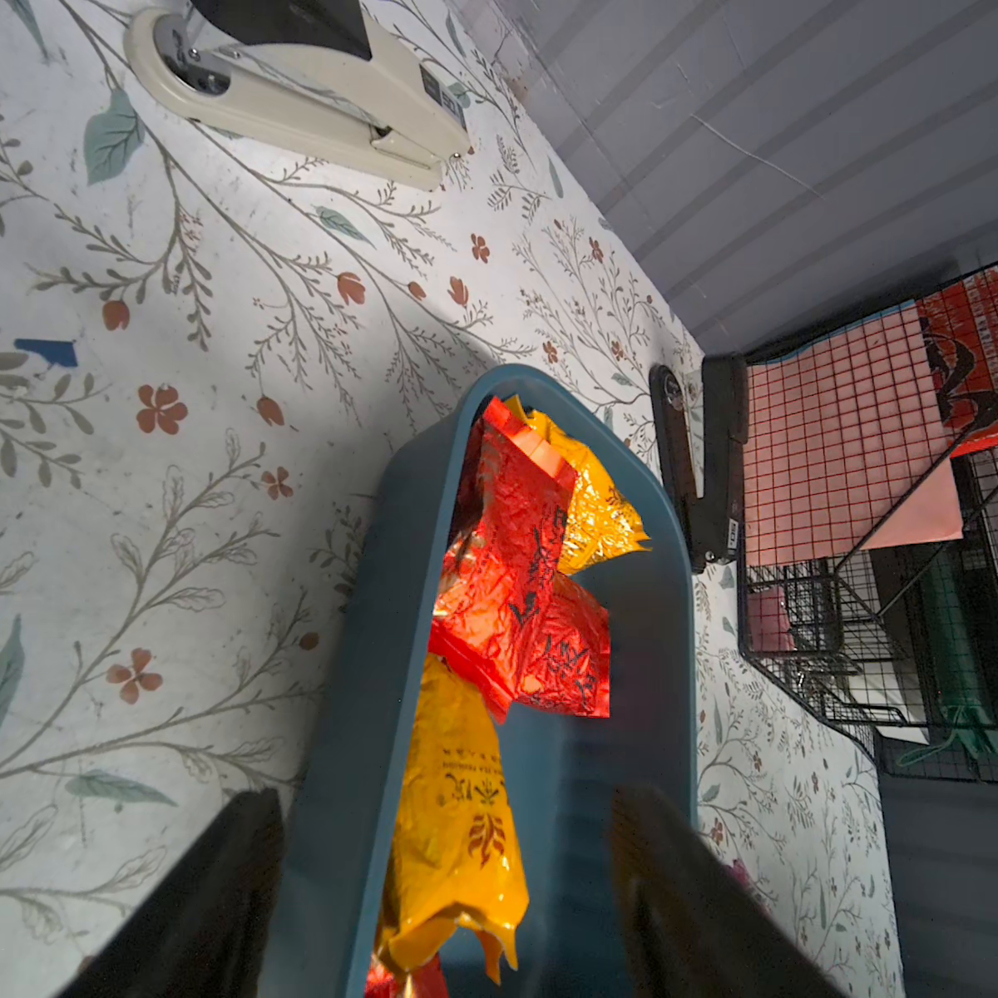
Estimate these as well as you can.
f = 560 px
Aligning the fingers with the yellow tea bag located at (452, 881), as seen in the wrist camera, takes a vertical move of 0.063 metres down.
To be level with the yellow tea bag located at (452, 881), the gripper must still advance 0.027 metres.
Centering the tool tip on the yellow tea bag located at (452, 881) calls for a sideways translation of 0.004 metres to the right.
